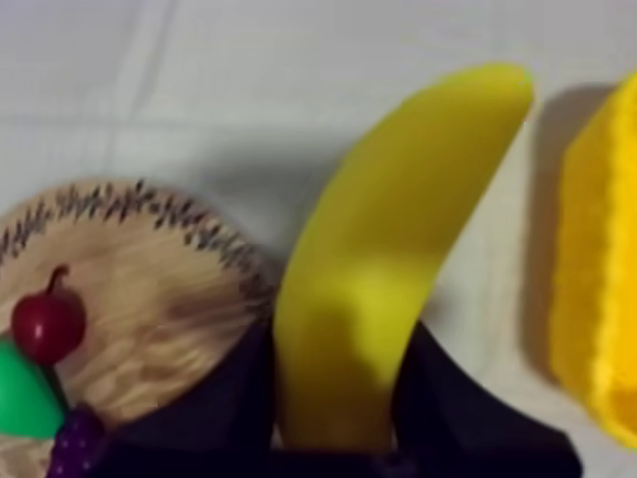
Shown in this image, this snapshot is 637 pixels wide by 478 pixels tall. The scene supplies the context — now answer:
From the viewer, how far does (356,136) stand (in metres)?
0.31

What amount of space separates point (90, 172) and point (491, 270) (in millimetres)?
276

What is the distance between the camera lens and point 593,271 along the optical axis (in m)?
0.21

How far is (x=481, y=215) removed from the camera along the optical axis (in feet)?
1.01

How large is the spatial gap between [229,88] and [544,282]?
0.810 ft

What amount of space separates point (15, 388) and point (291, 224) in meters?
0.21

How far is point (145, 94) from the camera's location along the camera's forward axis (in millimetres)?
317

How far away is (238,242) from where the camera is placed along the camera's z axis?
0.972 ft

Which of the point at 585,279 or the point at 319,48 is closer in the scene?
the point at 585,279

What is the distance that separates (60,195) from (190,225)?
0.322 feet

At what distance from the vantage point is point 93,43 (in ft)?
1.05

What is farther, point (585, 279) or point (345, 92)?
point (345, 92)

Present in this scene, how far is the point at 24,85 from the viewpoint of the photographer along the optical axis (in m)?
0.32

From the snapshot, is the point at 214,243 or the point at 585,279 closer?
the point at 585,279

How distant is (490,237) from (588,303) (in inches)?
3.91

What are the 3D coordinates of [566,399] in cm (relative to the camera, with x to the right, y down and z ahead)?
(16.9, 11.1, 29.6)

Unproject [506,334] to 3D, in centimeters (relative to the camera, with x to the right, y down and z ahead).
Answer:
(12.2, 6.3, 30.1)

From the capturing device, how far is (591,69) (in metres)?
0.32

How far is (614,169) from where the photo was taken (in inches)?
7.82

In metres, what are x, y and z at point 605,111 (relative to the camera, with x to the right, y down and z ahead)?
(0.145, -0.066, 0.215)

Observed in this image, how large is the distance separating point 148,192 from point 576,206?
25.8cm
